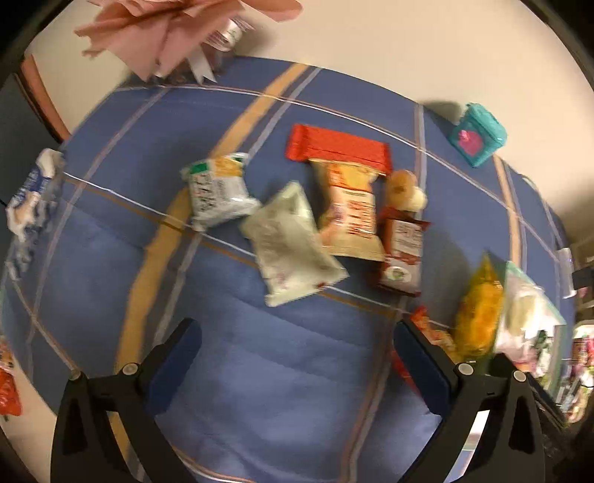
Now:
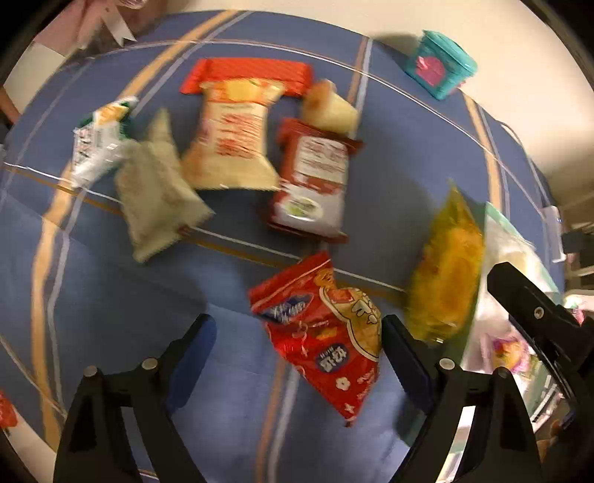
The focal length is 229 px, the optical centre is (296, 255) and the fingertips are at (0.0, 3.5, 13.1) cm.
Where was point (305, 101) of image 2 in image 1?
[389, 184]
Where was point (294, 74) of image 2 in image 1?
[378, 156]
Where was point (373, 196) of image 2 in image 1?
[433, 261]
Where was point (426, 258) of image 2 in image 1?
[466, 305]
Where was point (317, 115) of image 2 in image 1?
[402, 201]
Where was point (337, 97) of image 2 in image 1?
[417, 188]
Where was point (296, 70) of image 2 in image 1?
[378, 151]
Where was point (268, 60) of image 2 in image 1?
[354, 137]
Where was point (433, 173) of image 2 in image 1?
[469, 239]
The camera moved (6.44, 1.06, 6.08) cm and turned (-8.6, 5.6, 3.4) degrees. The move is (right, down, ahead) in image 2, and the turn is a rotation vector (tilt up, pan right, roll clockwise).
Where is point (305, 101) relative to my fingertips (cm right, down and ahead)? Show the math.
In image 1: (389, 184)
Lens distortion: too large to triangulate
Estimated depth ~ 15.4 cm
Right of the camera ~ 0.8 cm
Down from the camera ~ -12.4 cm
Offset = (right, down, depth) - fingertips = (0.8, -12.4, 15.4) - (0.0, 3.5, 13.1) = (0.8, -15.9, 2.3) cm
Between the fingers? no
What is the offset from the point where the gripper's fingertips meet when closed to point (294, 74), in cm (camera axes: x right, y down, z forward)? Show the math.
In image 1: (378, 156)
Lens distortion: too large to triangulate
Estimated depth ~ 15.9 cm
Right of the camera ~ -0.1 cm
Down from the camera ~ -16.3 cm
Offset = (right, down, depth) - fingertips = (-0.1, -16.3, 15.9) - (0.0, 3.5, 13.1) = (-0.1, -19.8, 2.8) cm
Between the fingers? no
